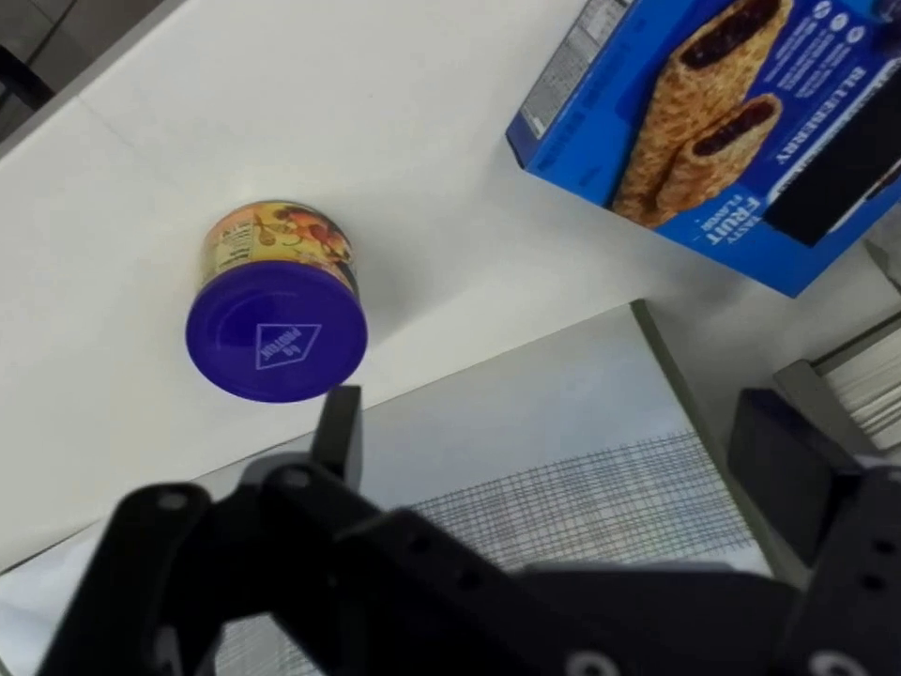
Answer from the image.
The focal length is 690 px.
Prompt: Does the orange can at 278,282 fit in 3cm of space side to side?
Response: No.

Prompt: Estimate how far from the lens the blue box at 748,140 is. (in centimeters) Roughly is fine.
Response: 32cm.

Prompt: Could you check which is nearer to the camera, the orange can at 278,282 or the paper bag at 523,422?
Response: The orange can.

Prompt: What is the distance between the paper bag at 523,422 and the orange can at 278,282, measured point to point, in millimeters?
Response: 169mm.

